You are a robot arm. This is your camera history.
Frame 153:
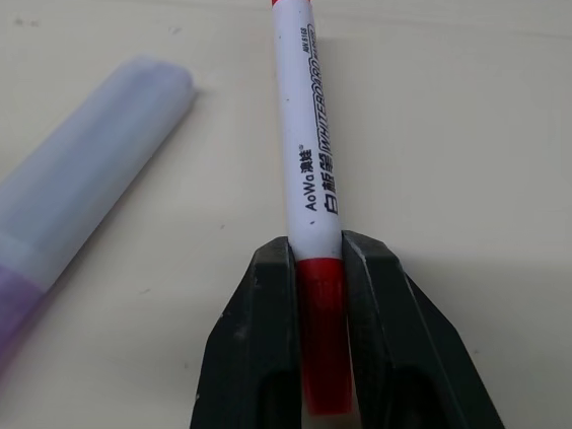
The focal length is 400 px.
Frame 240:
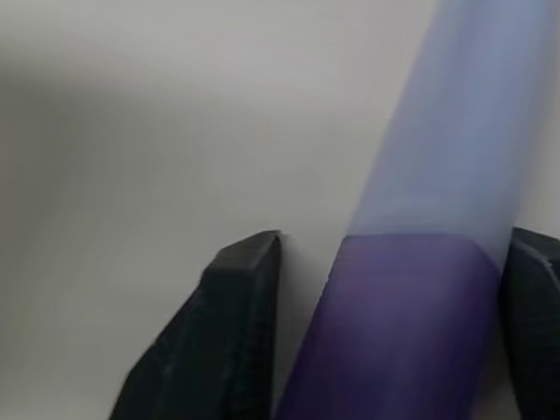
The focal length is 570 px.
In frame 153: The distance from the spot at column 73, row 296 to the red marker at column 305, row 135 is 7.5 cm.
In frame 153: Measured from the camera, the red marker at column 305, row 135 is 10.2 cm away.
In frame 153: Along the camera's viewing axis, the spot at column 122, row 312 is 10.6 cm out.
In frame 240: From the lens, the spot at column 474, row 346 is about 8.1 cm away.
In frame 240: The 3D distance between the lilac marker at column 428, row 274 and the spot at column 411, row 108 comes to 3.4 cm.
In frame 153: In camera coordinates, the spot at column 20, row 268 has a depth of 9.5 cm.
